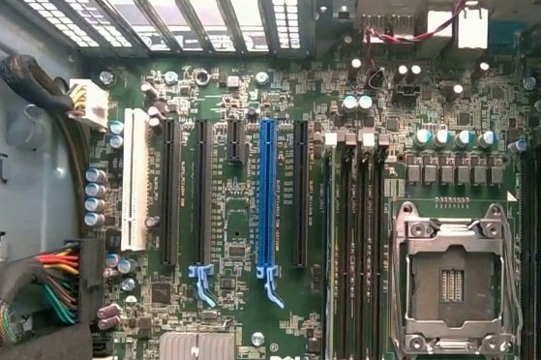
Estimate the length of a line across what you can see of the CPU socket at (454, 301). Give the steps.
Real size ≈ 8.4 cm
Endpoints: (454, 219), (454, 354)
Size in pixels = 354 - 219 = 135 px
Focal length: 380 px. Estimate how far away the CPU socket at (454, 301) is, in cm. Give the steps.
Depth = focal length × real size / size in pixels = 380 × 8.4 / 135 = 23.6 cm
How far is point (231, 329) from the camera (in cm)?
24.0
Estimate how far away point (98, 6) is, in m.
0.191
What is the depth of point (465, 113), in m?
0.242
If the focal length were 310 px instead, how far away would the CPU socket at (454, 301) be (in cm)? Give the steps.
Depth = focal length × real size / size in pixels = 310 × 8.4 / 135 = 19.3 cm
